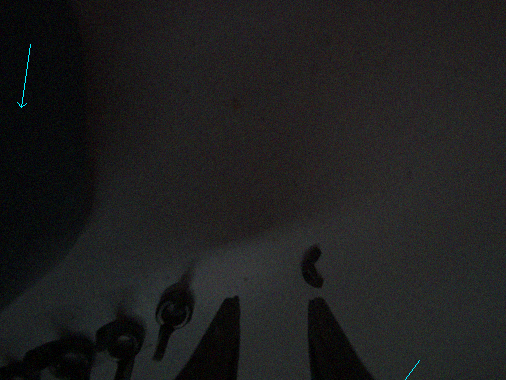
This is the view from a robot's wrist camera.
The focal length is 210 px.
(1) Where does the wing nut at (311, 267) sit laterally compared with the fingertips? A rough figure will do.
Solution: 0.02 m right
